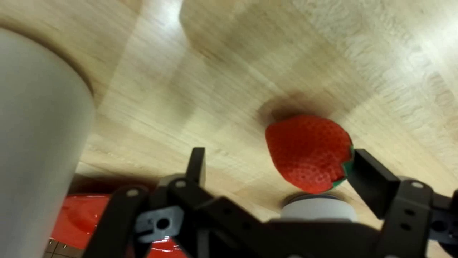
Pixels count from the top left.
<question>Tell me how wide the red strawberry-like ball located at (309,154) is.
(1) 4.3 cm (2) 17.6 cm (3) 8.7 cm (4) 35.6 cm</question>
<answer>(1)</answer>
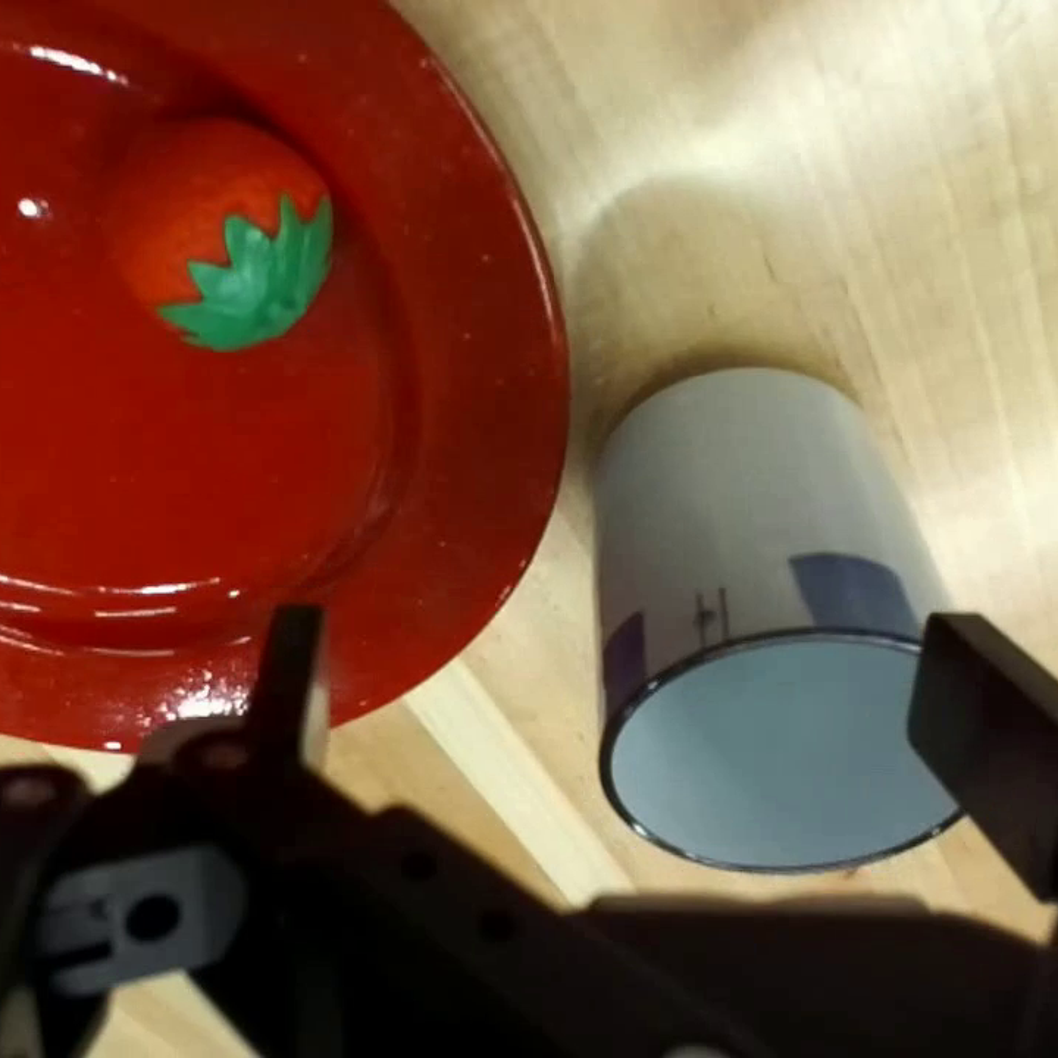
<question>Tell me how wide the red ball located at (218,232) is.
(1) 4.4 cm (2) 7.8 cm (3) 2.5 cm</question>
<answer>(1)</answer>
